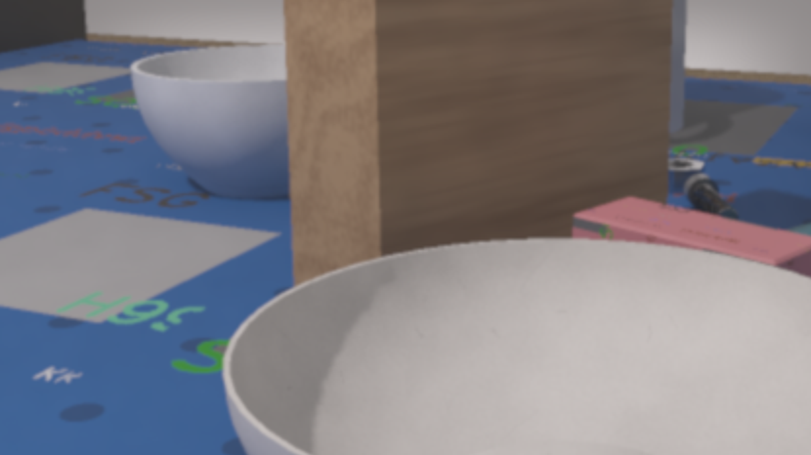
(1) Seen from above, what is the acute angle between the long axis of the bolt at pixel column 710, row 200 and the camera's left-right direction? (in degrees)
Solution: about 90 deg
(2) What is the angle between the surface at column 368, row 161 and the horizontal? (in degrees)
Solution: about 90 deg
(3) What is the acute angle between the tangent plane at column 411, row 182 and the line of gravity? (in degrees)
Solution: about 0 deg
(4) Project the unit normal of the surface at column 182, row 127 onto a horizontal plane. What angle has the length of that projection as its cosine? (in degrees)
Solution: about 19 deg
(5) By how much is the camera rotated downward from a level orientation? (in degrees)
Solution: about 16 deg
